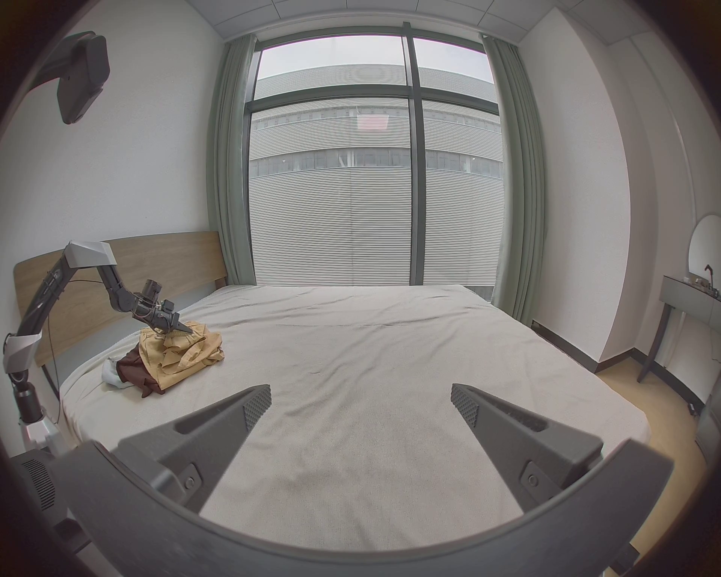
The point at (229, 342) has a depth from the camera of 0.67 m.
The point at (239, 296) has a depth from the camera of 1.22 m.
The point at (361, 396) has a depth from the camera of 0.44 m.
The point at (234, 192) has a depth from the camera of 1.26 m.
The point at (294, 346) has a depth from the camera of 0.67 m.
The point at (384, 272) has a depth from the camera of 1.61 m.
